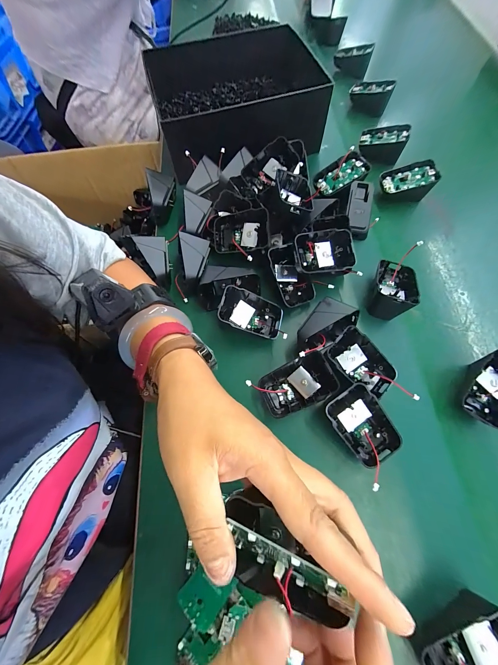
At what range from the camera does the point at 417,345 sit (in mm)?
293

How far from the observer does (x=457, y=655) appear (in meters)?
0.180

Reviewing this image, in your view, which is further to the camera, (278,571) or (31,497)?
(31,497)

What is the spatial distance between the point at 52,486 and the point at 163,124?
1.270 ft

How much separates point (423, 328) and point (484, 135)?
23.43 inches

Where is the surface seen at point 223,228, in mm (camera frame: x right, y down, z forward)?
(-33, -131, 321)

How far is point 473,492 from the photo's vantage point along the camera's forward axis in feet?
0.775

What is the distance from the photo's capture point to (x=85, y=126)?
2.099 ft

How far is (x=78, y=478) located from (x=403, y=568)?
11.23 inches

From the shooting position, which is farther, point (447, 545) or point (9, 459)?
point (447, 545)

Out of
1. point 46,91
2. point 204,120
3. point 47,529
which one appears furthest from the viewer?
point 46,91

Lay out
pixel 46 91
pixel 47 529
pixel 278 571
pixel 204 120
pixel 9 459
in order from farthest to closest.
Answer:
pixel 46 91, pixel 204 120, pixel 47 529, pixel 9 459, pixel 278 571

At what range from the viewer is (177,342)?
191 millimetres

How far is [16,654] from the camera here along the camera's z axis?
178 millimetres

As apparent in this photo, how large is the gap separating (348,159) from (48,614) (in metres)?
0.566

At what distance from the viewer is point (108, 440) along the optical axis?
0.223 meters

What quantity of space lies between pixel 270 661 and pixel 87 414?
0.180 m

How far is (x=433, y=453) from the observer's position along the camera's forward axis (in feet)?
0.838

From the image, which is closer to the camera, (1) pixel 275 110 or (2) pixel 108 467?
(2) pixel 108 467

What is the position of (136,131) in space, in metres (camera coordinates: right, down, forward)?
(-0.298, -0.532, 0.676)

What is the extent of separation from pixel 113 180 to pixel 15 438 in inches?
25.66

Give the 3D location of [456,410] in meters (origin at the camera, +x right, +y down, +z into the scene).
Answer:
(0.215, 0.081, 0.264)

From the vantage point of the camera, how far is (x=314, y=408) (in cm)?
27.1
